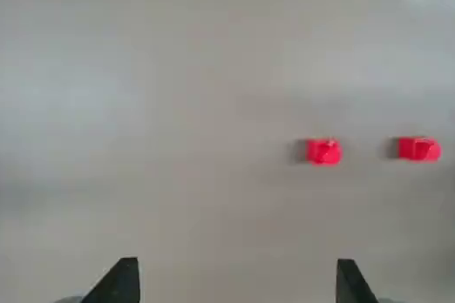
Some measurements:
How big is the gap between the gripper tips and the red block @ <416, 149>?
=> 0.383 meters
